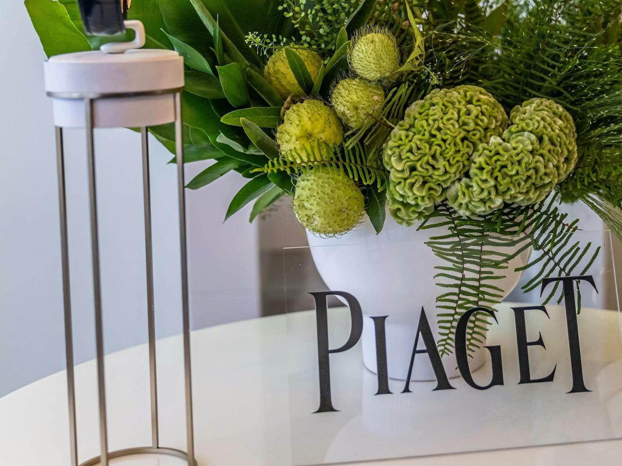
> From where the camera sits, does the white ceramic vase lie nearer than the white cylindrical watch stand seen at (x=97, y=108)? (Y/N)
N
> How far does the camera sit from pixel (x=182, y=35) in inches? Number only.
29.9
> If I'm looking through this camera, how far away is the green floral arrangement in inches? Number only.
27.8
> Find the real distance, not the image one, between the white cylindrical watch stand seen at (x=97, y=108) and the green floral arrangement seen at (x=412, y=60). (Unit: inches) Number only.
6.6
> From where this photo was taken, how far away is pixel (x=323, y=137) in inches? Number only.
27.6
